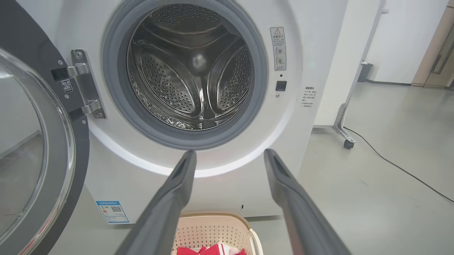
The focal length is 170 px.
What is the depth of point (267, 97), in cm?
36.8
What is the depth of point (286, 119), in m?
0.382
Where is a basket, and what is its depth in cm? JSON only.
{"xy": [205, 228], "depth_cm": 47.0}
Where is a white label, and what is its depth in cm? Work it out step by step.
Position in the image: (278, 37)
Opposite edges: (276, 27), (281, 70)
Size in pixels = sqrt((281 - 276)^2 + (70 - 27)^2) = 43 px
Actual size: about 7.6 cm
Distance from the camera = focal length * actual size / size in pixels = 170 * 7.6 / 43 = 30.0 cm
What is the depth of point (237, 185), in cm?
50.5
